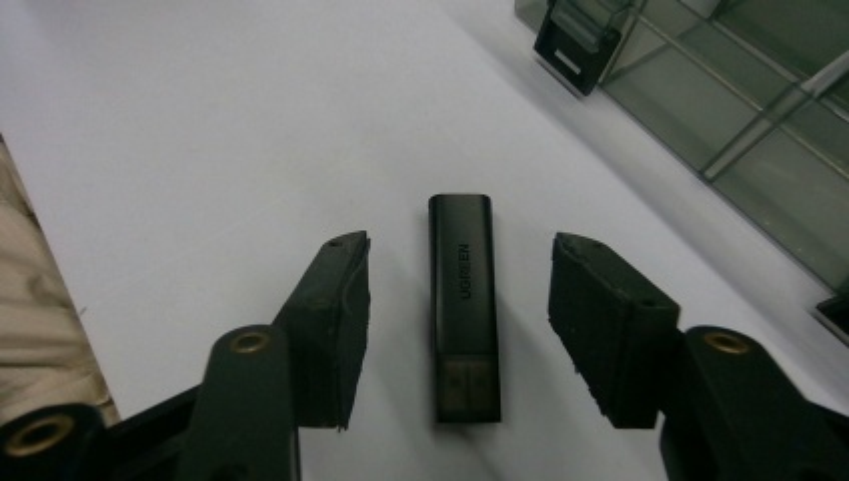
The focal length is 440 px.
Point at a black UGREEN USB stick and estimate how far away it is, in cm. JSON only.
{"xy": [463, 301], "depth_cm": 11.3}
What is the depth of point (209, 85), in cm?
15.4
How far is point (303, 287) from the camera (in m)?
0.072
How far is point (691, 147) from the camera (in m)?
0.136
